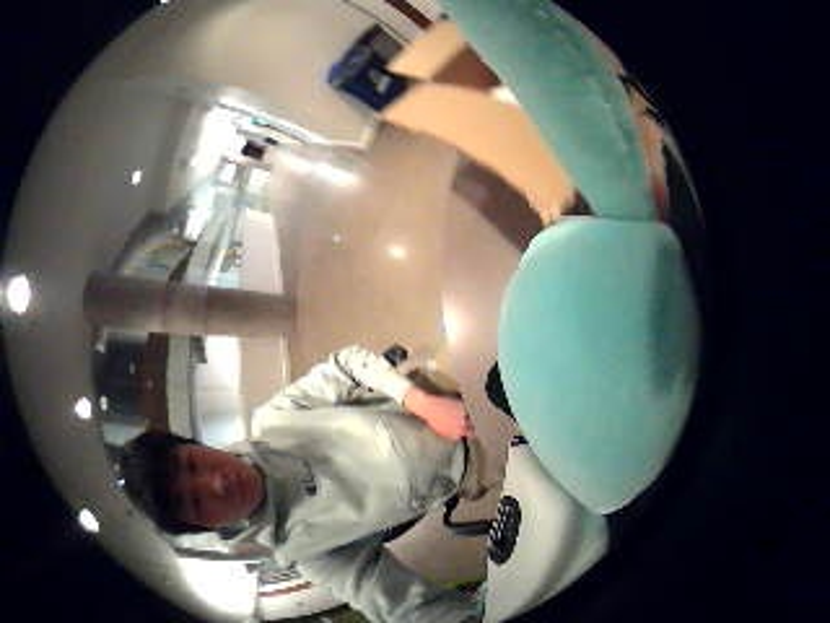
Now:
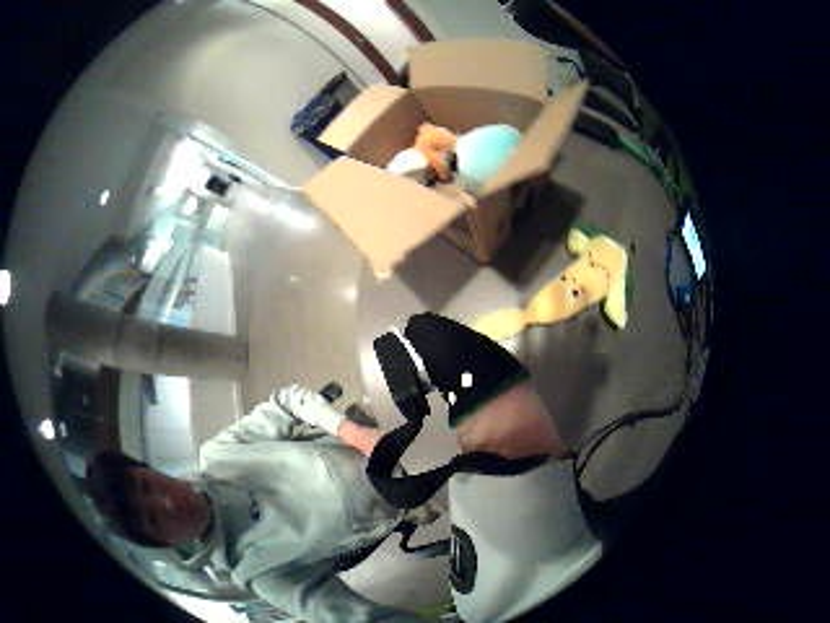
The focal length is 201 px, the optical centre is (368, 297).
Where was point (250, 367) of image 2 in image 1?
[299, 324]
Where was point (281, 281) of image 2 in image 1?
[329, 239]
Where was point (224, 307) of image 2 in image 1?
[270, 267]
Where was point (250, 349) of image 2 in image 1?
[299, 307]
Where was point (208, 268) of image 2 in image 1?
[252, 231]
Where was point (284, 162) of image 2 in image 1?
[323, 116]
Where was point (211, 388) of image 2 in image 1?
[259, 345]
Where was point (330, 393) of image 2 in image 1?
[393, 355]
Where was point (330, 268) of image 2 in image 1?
[381, 223]
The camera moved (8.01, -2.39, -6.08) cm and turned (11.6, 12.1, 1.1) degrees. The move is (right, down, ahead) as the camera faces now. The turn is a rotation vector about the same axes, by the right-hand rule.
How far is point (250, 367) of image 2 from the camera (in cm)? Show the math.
Same point in image 1: (299, 324)
Lens distortion: too large to triangulate
Depth ~ 251.7 cm
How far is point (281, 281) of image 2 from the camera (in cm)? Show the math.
Same point in image 1: (329, 239)
Lens distortion: small
Without the rotation = (329, 239) rotated by (-11.6, -12.1, -1.1) degrees = (284, 280)
Shift in x = 284 - 281 = 3 px, too small to triangulate
Depth ~ 233.8 cm
